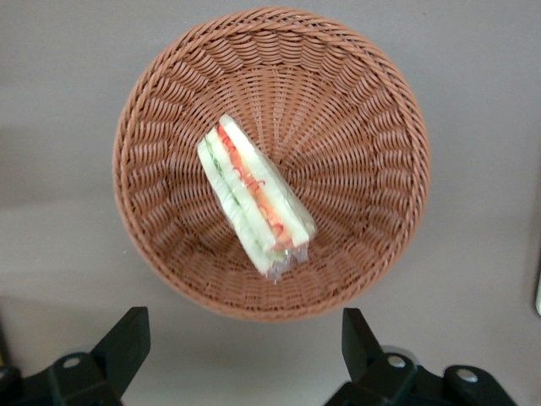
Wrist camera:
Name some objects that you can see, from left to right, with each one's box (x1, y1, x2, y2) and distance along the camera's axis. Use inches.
1. brown wicker basket: [113, 8, 429, 321]; 12.9 in
2. wrapped sandwich: [198, 114, 316, 280]; 9.7 in

